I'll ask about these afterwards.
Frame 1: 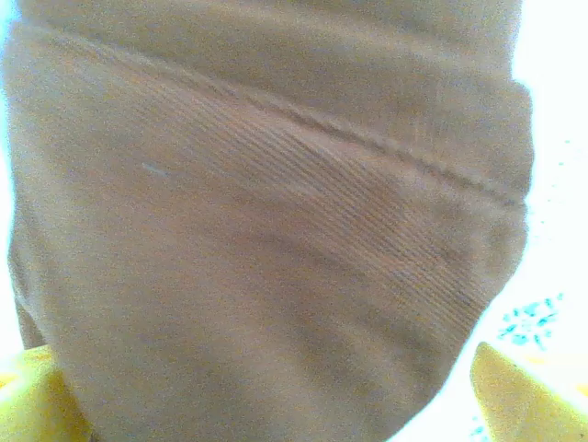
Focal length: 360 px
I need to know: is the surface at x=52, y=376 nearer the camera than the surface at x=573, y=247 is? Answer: Yes.
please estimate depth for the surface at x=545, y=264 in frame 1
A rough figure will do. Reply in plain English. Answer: The estimated depth of the surface at x=545, y=264 in frame 1 from the camera is 526 mm.
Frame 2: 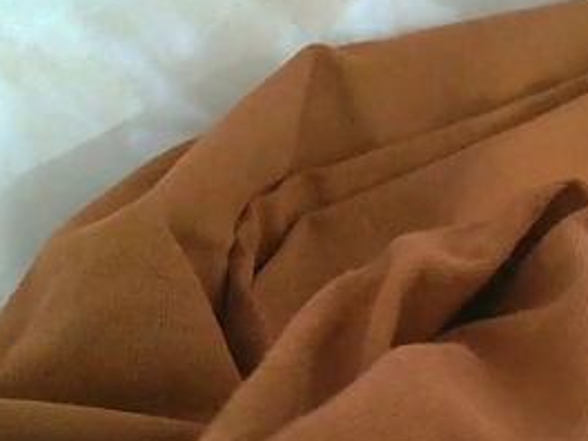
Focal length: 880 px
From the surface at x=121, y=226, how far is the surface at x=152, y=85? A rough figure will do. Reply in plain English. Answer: The real-world distance between the surface at x=121, y=226 and the surface at x=152, y=85 is approximately 50 mm.
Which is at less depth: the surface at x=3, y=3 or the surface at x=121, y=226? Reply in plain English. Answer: Out of the surface at x=3, y=3 and the surface at x=121, y=226, closest to the camera is the surface at x=121, y=226.
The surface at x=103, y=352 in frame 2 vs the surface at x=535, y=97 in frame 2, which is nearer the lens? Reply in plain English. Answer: Comparing the surface at x=103, y=352 in frame 2 and the surface at x=535, y=97 in frame 2, the smaller distance from the camera belongs to the surface at x=103, y=352 in frame 2.
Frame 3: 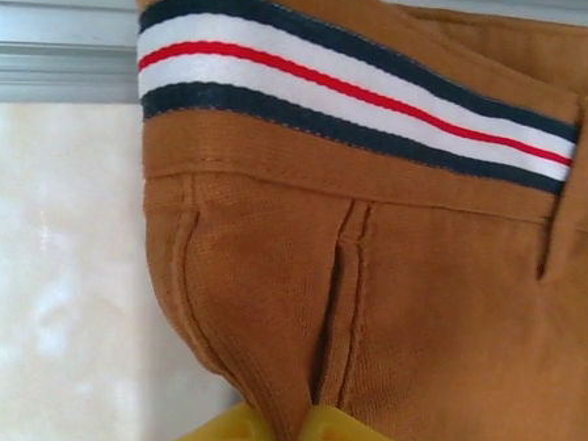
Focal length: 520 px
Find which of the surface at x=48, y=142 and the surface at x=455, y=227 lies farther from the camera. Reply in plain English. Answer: Out of the surface at x=48, y=142 and the surface at x=455, y=227, the one further from the camera is the surface at x=455, y=227.
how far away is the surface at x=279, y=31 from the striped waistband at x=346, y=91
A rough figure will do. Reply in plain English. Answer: From the striped waistband at x=346, y=91 to the surface at x=279, y=31 it is 23 mm.
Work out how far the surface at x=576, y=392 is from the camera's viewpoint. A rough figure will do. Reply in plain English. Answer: The camera sees the surface at x=576, y=392 at a depth of 189 mm.
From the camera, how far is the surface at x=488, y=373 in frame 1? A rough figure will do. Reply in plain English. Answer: The depth of the surface at x=488, y=373 in frame 1 is 88 mm.
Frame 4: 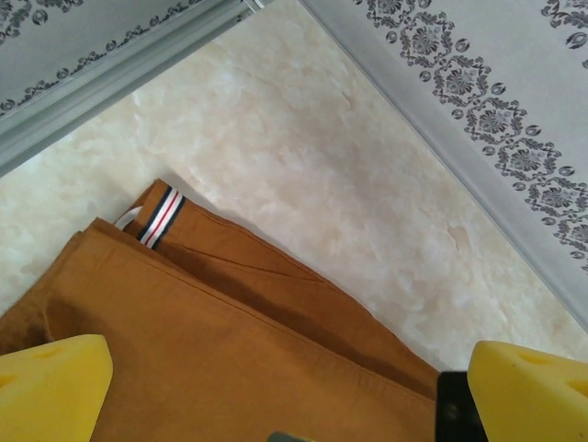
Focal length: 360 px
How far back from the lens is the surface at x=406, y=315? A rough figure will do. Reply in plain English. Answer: In camera coordinates, the surface at x=406, y=315 has a depth of 402 mm.
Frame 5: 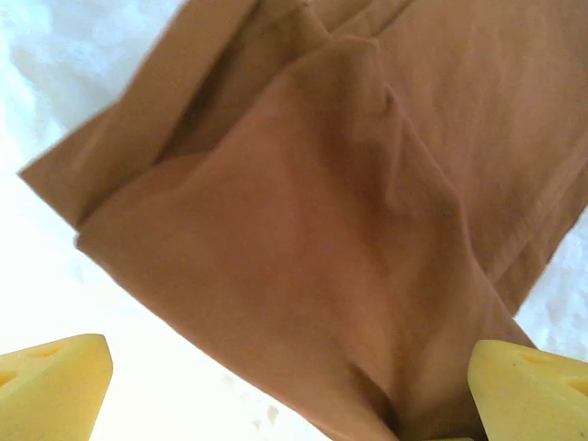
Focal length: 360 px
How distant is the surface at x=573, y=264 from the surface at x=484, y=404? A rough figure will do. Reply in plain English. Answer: The 3D distance between the surface at x=484, y=404 and the surface at x=573, y=264 comes to 340 mm.
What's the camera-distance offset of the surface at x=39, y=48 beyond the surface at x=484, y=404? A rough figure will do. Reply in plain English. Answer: Subtracting the depth of the surface at x=484, y=404 from that of the surface at x=39, y=48 gives 67 mm.
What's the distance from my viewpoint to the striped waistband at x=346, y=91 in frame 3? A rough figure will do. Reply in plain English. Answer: The depth of the striped waistband at x=346, y=91 in frame 3 is 132 mm.
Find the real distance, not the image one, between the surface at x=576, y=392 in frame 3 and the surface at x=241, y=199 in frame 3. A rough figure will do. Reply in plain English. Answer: The Euclidean distance from the surface at x=576, y=392 in frame 3 to the surface at x=241, y=199 in frame 3 measures 154 mm.
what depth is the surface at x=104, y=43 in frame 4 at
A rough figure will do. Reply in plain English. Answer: Measured from the camera, the surface at x=104, y=43 in frame 4 is 374 mm away.
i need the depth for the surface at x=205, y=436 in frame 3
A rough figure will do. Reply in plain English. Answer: The camera sees the surface at x=205, y=436 in frame 3 at a depth of 77 mm.
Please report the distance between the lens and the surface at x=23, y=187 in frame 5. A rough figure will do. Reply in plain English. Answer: Seen from the camera, the surface at x=23, y=187 in frame 5 lies at a depth of 155 mm.
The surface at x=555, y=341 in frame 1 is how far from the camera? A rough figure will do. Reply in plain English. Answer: The estimated depth of the surface at x=555, y=341 in frame 1 from the camera is 528 mm.
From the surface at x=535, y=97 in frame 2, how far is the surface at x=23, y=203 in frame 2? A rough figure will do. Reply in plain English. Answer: The surface at x=535, y=97 in frame 2 and the surface at x=23, y=203 in frame 2 are 126 mm apart.
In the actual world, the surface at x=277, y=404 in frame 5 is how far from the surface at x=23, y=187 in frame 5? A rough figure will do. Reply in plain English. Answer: The surface at x=277, y=404 in frame 5 and the surface at x=23, y=187 in frame 5 are 173 mm apart.
